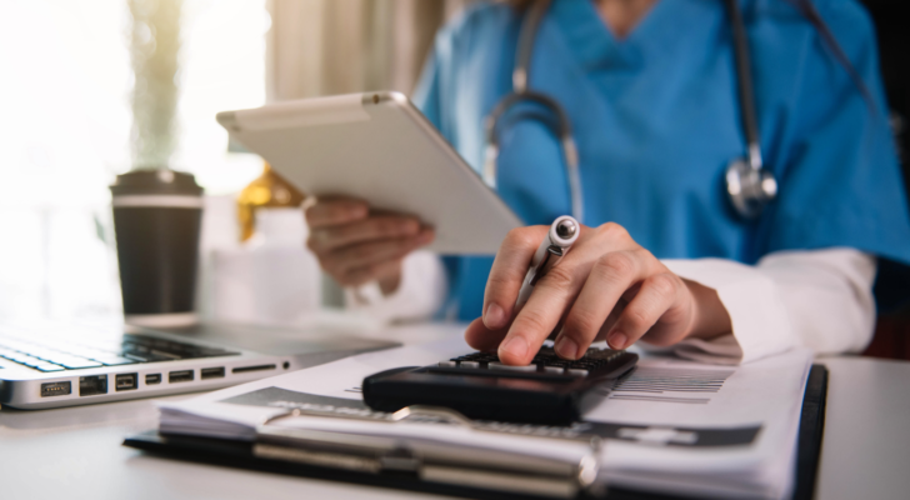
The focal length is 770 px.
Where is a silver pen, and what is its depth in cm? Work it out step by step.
Location: (549, 254)
Edges: (515, 311), (573, 219)
Apparent size = √((573 − 515)² + (311 − 219)²) = 109 px
Real size ≈ 5.8 cm
Depth = focal length × real size ÷ apparent size = 770 × 5.8 ÷ 109 = 41.0 cm
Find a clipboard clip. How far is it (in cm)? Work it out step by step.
Location: (429, 458)
Edges: (256, 433), (604, 483)
Apparent size = √((604 − 256)² + (483 − 433)²) = 352 px
Real size ≈ 13.2 cm
Depth = focal length × real size ÷ apparent size = 770 × 13.2 ÷ 352 = 28.9 cm
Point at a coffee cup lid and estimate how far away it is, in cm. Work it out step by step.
Location: (155, 184)
Edges: (111, 185), (201, 188)
Apparent size = √((201 − 111)² + (188 − 185)²) = 90 px
Real size ≈ 7.6 cm
Depth = focal length × real size ÷ apparent size = 770 × 7.6 ÷ 90 = 65.0 cm
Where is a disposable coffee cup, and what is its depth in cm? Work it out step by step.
Location: (158, 245)
Edges: (154, 170), (161, 326)
Apparent size = √((161 − 154)² + (326 − 170)²) = 156 px
Real size ≈ 13.5 cm
Depth = focal length × real size ÷ apparent size = 770 × 13.5 ÷ 156 = 66.6 cm
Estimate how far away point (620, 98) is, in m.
0.827
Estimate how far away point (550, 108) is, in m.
0.840
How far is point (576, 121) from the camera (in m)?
0.853
